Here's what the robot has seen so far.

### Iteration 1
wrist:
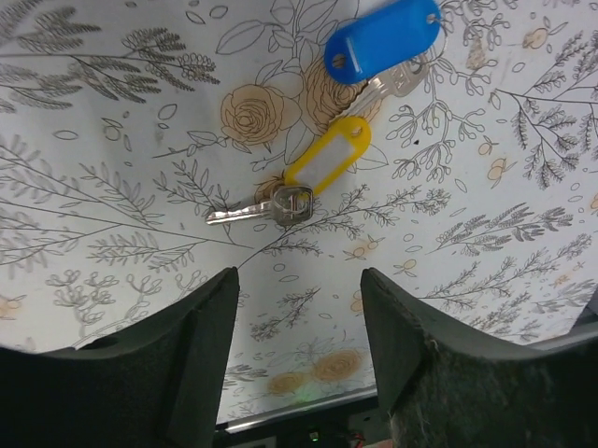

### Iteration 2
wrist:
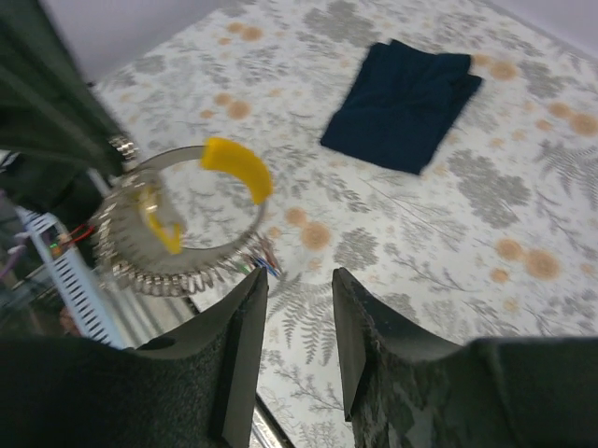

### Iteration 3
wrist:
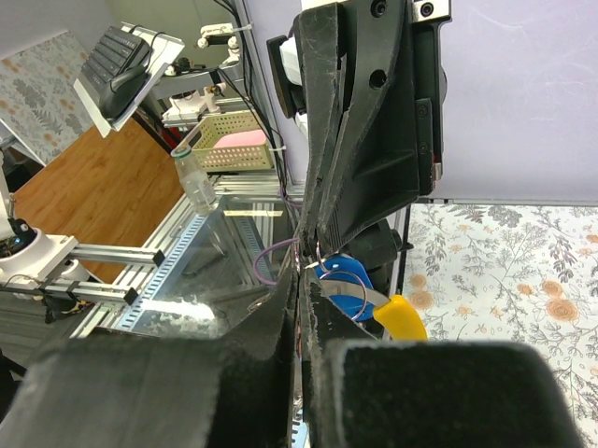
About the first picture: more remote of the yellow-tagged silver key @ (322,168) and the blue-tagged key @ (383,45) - The yellow-tagged silver key
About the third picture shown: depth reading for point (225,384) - 0.032 m
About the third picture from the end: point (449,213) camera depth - 0.217 m
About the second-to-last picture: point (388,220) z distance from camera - 0.497 m
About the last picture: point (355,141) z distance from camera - 0.155 m
